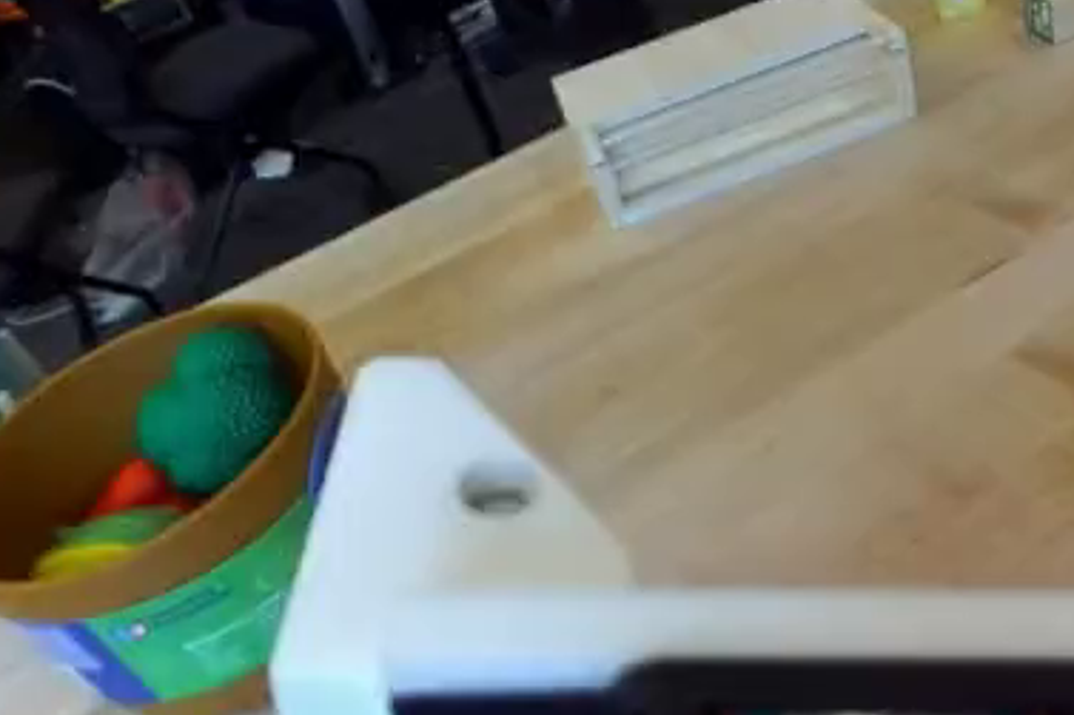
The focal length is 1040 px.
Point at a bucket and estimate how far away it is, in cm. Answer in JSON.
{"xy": [160, 622], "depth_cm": 33.6}
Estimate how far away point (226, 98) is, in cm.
231.5
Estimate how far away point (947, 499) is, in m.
0.37
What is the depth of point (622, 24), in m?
1.67
